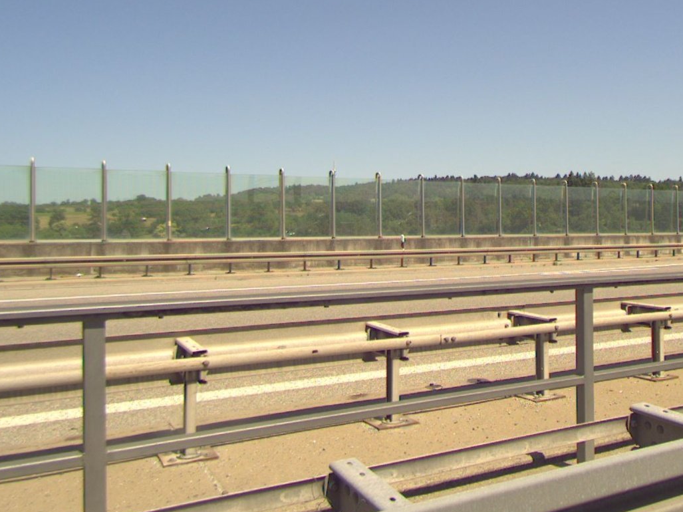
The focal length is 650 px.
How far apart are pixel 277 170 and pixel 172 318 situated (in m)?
14.2

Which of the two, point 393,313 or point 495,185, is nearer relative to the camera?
point 393,313

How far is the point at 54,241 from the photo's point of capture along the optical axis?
2141cm

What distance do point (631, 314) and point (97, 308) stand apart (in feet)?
33.1

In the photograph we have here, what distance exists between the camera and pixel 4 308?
13.0 metres

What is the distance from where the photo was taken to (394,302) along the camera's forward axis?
41.3 feet

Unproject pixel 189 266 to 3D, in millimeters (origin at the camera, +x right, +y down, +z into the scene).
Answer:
(-5108, 328, 23019)

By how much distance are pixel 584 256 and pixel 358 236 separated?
34.5 ft

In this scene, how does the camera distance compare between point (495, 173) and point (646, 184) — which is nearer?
point (495, 173)

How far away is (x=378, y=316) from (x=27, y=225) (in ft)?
48.5

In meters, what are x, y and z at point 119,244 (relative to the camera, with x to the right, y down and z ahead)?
(-7.13, -0.40, 22.18)

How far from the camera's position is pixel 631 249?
105 ft

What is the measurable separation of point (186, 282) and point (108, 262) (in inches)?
185

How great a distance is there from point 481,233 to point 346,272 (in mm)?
8639

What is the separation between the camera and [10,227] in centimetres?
2110

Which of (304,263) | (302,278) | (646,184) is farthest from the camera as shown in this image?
(646,184)

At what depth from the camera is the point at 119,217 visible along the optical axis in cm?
2238

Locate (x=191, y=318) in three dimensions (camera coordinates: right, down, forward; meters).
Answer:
(-2.38, 0.94, 10.93)

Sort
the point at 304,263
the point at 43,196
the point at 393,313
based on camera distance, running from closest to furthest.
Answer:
1. the point at 393,313
2. the point at 43,196
3. the point at 304,263

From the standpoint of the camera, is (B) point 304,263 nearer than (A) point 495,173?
Yes

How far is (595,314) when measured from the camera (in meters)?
5.19

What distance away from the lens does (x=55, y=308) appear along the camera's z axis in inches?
508

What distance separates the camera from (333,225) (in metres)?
25.5
